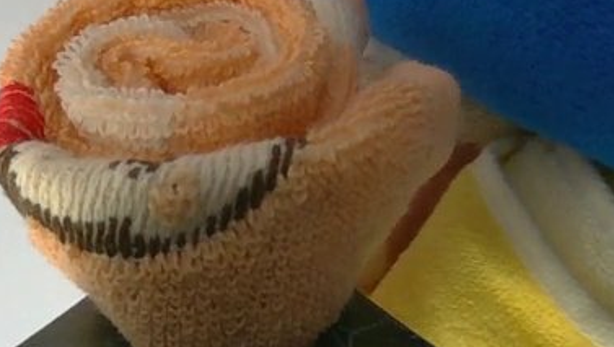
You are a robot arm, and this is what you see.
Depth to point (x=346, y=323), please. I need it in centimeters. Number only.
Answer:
10
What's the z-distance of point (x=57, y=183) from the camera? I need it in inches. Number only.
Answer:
3
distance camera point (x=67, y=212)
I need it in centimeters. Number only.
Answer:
8
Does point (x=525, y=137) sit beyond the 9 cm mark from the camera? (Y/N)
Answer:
Y
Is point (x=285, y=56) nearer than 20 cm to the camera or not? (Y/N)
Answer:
Y
